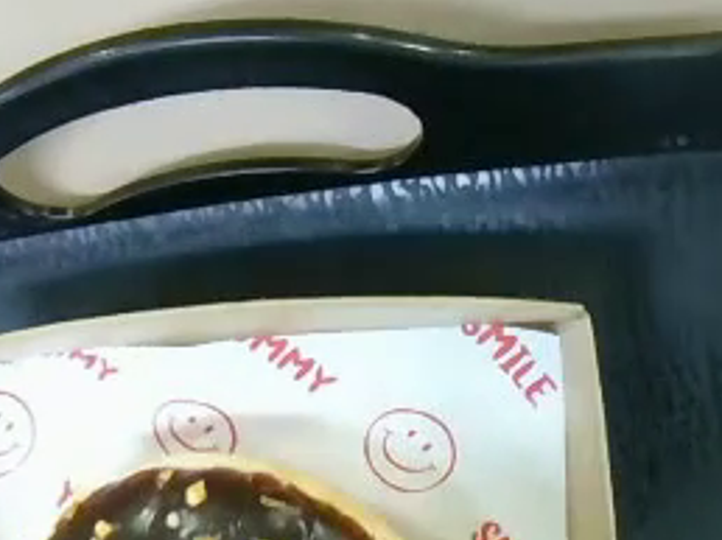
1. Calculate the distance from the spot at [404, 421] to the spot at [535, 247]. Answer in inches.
They're about 1.6 inches apart.
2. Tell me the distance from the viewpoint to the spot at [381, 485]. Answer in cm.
The spot at [381, 485] sits about 19.2 centimeters away.
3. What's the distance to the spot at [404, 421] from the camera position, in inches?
7.5 inches.
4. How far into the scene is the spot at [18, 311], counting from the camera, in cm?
Its depth is about 21.2 centimeters.
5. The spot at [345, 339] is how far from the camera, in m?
The camera is 0.190 meters from the spot at [345, 339].
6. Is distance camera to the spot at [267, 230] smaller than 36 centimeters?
Yes.
